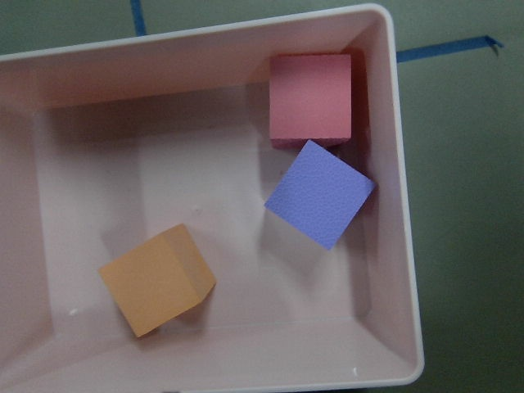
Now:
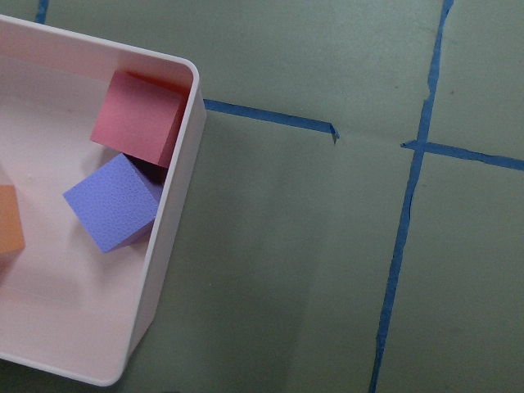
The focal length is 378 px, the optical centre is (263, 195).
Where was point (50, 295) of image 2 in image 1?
[261, 320]
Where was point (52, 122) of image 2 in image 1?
[196, 145]
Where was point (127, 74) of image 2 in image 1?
[280, 56]
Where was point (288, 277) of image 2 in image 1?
[501, 213]
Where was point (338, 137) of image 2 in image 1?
[501, 46]
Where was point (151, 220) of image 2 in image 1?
[369, 196]
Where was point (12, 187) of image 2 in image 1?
[182, 225]
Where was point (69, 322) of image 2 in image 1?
[299, 339]
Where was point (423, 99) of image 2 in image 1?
out of view
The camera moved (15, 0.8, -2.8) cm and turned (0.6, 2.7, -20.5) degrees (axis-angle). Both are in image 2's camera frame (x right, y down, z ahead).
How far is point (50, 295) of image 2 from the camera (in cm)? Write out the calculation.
Match in image 1: (261, 320)
Lens distortion: small
Without the rotation = (261, 320) rotated by (-0.6, -2.7, 20.5) degrees = (199, 313)
Parallax in x = 199 - 50 = 149 px
Pixels from centre = 199 - 263 = -64 px
Depth = (focal length × move right - pixels from centre × move ahead) / parallax = (378 × 15 - (-64) × (-2.8)) / 149 = (5670 - 179.2) / 149 = 5490.8 / 149 = 36.9 cm
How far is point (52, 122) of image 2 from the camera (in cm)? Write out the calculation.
Match in image 1: (196, 145)
Lens distortion: small
Without the rotation = (196, 145) rotated by (-0.6, -2.7, 20.5) degrees = (199, 125)
Parallax in x = 199 - 52 = 147 px
Pixels from centre = 199 - 263 = -64 px
Depth = (focal length × move right - pixels from centre × move ahead) / parallax = (378 × 15 - (-64) × (-2.8)) / 147 = (5670 - 179.2) / 147 = 5490.8 / 147 = 37.4 cm
